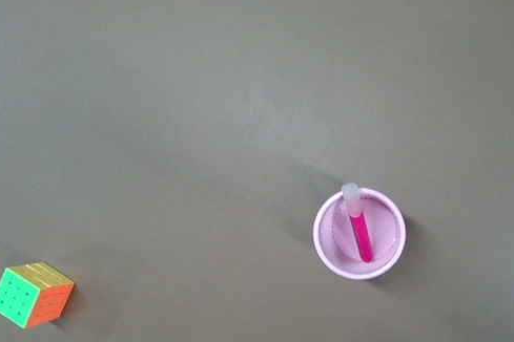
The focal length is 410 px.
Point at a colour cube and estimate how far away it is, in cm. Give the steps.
Pixel: (34, 295)
Edges: (16, 323), (47, 264)
Apparent span = √((47 - 16)² + (323 - 264)²) = 67 px
Real span ≈ 8.7 cm
Distance from the camera = focal length · real span / apparent span = 410 · 8.7 / 67 = 53.2 cm
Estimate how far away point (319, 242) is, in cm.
40.7
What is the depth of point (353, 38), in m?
0.483
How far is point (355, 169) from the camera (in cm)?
49.0
